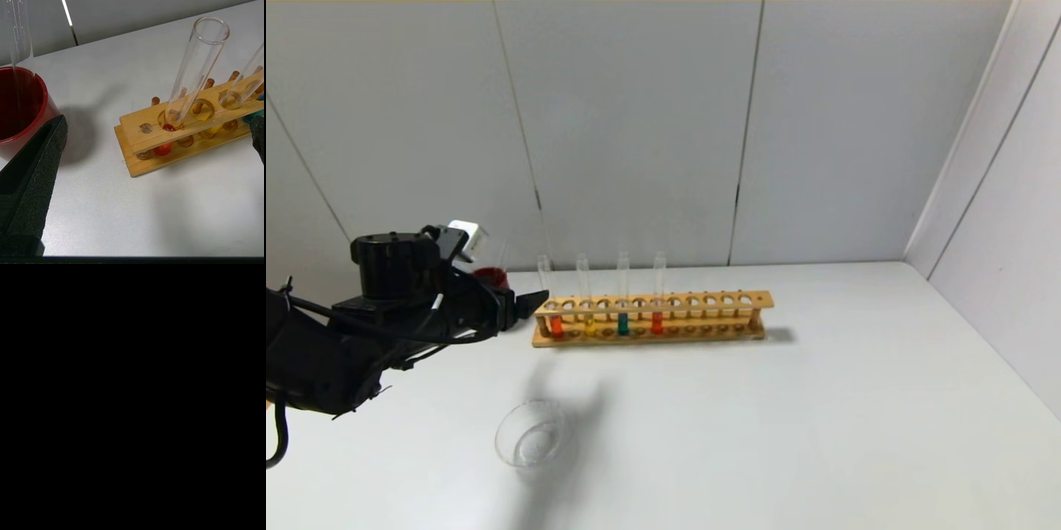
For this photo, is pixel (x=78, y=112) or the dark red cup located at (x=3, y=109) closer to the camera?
the dark red cup located at (x=3, y=109)

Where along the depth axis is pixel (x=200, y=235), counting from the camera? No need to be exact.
24 centimetres

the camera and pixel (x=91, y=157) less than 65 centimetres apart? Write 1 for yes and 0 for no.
1

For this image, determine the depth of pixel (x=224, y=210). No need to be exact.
25 centimetres

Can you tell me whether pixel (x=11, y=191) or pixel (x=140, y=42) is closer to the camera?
pixel (x=11, y=191)

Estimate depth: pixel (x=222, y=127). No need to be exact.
28 centimetres

